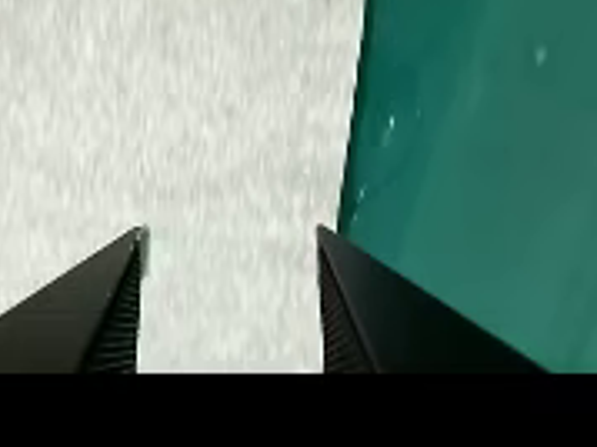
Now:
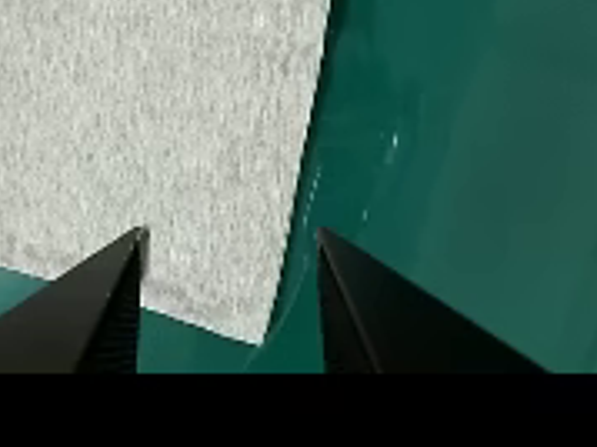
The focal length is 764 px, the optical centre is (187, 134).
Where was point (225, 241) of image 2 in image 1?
out of view
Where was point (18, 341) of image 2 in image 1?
on the gripper
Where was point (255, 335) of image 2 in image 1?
out of view
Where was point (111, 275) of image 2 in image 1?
on the gripper
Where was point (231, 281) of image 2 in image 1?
out of view
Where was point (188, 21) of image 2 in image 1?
hidden
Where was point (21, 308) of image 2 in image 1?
on the gripper
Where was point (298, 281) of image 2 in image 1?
out of view
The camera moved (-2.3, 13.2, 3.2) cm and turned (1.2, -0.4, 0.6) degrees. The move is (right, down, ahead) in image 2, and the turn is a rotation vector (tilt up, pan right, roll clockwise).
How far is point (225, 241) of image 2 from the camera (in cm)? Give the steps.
Match in image 1: out of view, so can't triangulate
Depth by eye ≈ 36.2 cm
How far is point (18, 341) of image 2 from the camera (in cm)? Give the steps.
Match in image 1: it moves with the camera, so can't triangulate
Depth by eye ≈ 11.1 cm
